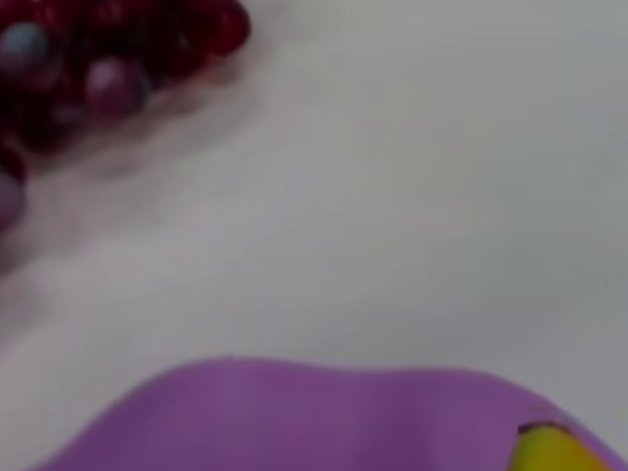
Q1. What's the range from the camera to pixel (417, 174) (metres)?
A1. 0.363 m.

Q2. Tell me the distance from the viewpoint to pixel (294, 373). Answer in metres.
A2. 0.257 m.

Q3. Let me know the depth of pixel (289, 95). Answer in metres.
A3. 0.377 m.

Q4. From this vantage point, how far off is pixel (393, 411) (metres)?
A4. 0.263 m.

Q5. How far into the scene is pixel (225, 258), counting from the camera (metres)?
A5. 0.336 m.

